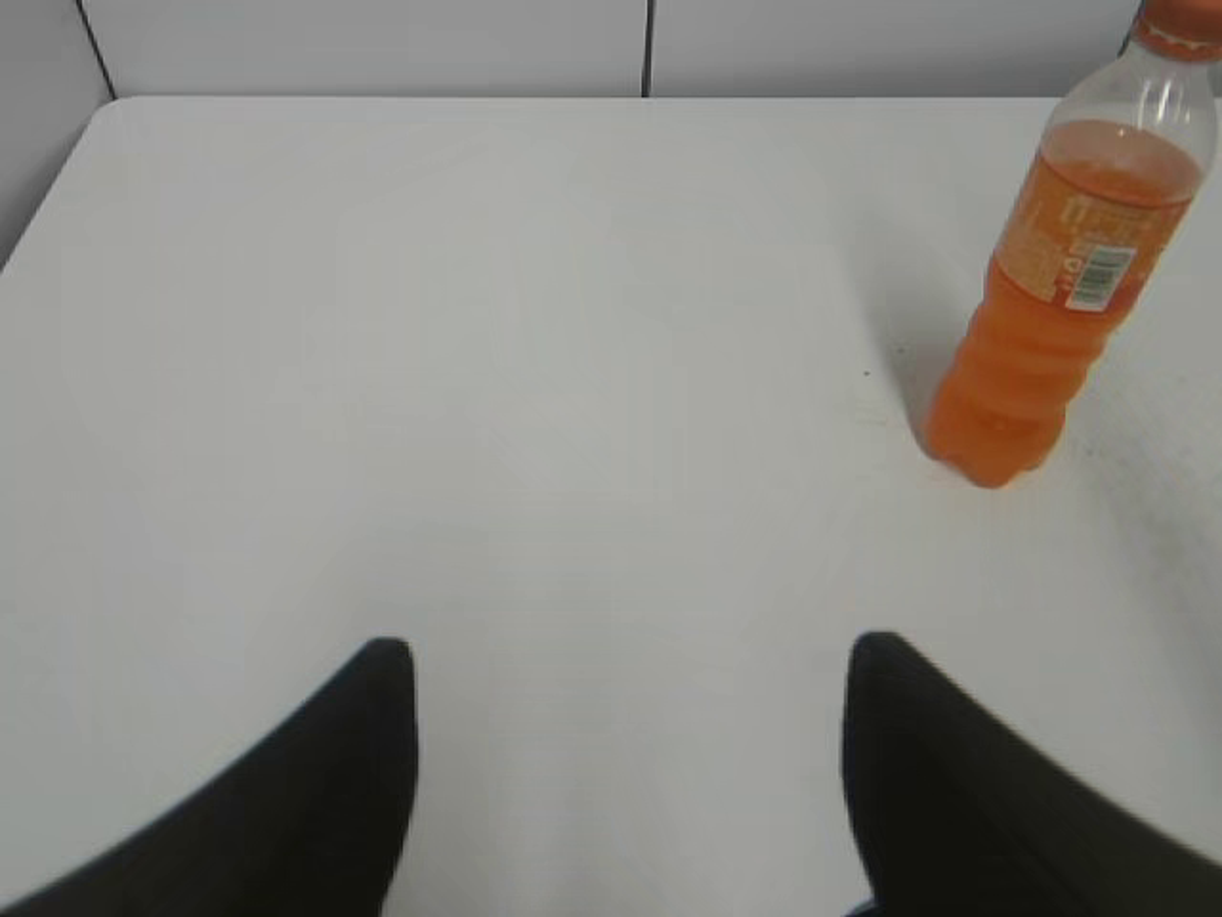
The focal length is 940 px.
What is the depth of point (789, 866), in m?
0.337
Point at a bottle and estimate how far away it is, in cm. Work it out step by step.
Location: (1049, 316)
Edges: (1017, 197), (1152, 272)
Span in the image = √((1152 - 1017)² + (272 - 197)²) = 154 px
True span ≈ 6.0 cm
Depth = focal length × true span / span in the image = 940 × 6.0 / 154 = 36.6 cm
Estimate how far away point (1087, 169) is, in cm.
36.4
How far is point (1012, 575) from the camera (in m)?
0.418
